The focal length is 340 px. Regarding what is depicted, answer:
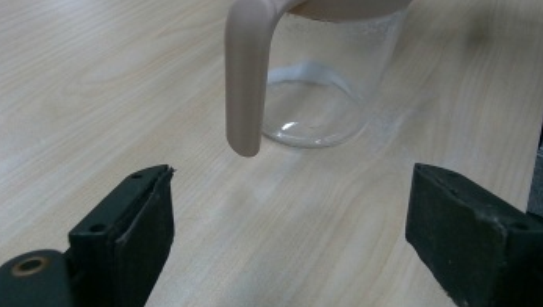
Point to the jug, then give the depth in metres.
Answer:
(324, 66), 0.156 metres

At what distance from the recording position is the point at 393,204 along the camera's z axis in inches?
6.73

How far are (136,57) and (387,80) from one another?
0.586 feet

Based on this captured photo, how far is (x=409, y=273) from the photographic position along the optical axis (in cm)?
14.7

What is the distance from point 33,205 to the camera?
0.521ft

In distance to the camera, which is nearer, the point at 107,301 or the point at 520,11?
the point at 107,301

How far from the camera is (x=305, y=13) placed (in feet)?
0.428

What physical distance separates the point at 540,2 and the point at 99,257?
1.407ft

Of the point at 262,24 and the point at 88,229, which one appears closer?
the point at 88,229

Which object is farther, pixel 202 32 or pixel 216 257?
pixel 202 32

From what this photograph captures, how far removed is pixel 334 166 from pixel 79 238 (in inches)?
5.57

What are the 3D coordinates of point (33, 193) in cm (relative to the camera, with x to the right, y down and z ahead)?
(-11.7, 2.0, 16.3)

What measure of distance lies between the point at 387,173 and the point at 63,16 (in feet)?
0.918

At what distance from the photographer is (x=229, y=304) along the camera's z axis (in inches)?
5.30

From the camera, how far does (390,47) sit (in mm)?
165

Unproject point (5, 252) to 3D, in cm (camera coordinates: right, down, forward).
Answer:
(-11.5, 4.3, 14.2)

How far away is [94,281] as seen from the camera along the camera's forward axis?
6.4 cm

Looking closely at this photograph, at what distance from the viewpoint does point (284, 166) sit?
183mm
